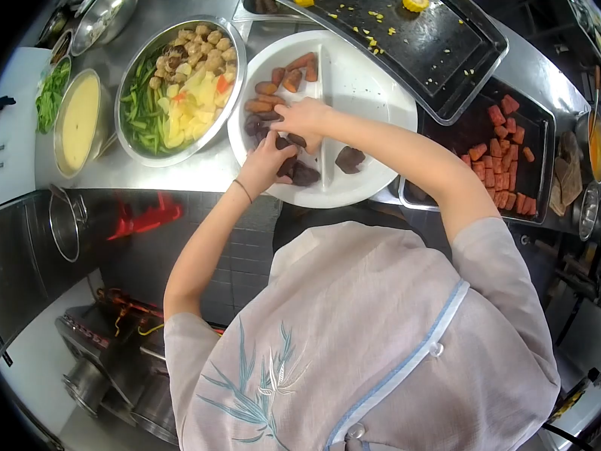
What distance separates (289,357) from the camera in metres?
0.179

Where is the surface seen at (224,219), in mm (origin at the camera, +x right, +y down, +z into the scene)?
(-120, -10, 351)

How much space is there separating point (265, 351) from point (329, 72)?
0.517 meters

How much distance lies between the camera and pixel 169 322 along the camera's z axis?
0.877 ft

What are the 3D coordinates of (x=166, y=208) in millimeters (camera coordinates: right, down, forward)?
(-862, -104, 1314)

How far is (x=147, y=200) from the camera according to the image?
1.213 m

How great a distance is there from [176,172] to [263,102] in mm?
280

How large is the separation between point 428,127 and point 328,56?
0.282 metres

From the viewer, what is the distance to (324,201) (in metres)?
0.463

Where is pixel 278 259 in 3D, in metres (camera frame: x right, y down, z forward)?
(-0.035, 0.053, 0.361)

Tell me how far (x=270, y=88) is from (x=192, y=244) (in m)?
0.337

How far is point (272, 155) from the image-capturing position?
38.3 centimetres

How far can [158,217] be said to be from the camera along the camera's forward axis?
128.5 cm

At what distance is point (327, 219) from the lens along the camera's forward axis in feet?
1.414

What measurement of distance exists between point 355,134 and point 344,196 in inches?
6.45

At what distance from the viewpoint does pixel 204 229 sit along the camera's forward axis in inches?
13.42

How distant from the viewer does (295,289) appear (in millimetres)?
257
